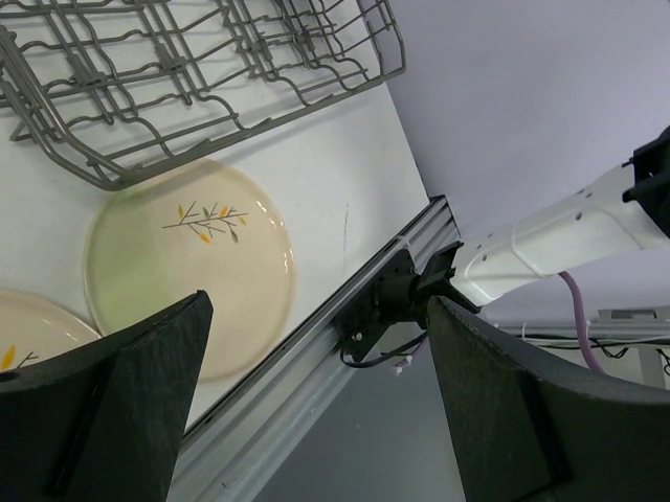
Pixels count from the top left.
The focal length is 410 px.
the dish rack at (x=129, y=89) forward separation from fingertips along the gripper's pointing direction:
25 centimetres
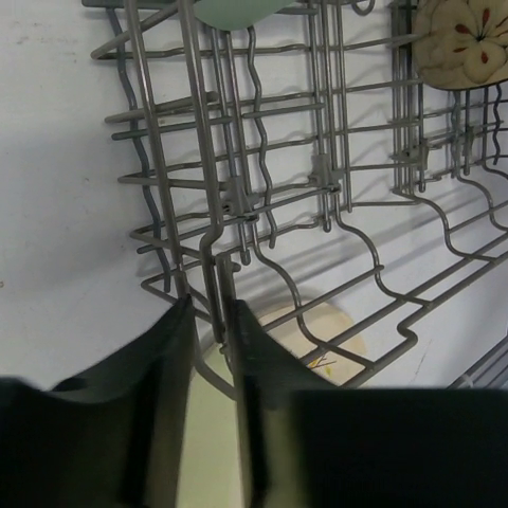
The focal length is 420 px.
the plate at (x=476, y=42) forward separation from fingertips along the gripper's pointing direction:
20 centimetres
